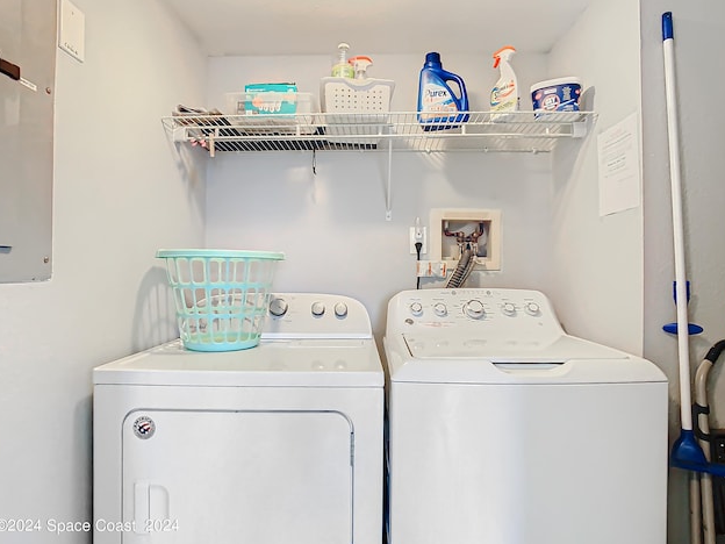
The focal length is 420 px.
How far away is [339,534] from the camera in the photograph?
104 cm

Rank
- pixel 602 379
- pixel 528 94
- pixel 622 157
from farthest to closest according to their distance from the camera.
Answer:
pixel 528 94 → pixel 622 157 → pixel 602 379

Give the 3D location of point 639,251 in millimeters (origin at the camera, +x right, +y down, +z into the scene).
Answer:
(798, -59, 1211)

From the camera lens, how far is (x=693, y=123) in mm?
1187

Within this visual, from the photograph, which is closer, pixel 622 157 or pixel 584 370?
pixel 584 370

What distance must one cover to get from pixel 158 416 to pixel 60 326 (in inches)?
12.5

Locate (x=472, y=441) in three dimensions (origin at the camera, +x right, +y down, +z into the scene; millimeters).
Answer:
(262, 404, 1007)

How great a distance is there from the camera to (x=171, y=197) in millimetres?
1565

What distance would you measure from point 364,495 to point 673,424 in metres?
0.90

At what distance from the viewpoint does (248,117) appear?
150cm

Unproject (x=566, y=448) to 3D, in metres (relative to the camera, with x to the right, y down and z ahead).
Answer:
(0.49, 0.42, 1.01)

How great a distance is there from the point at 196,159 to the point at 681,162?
5.62 ft

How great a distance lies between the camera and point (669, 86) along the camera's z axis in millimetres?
1149

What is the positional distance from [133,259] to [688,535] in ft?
5.97

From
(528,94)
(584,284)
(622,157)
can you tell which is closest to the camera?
(622,157)

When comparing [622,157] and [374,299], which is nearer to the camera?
[622,157]

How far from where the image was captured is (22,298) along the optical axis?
0.91 m

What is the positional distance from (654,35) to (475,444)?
48.8 inches

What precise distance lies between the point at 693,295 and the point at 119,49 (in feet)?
5.92

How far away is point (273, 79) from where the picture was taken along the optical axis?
1.88m

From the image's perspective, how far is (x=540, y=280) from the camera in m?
1.84

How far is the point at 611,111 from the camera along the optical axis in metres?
1.35

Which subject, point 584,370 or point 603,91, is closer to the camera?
point 584,370
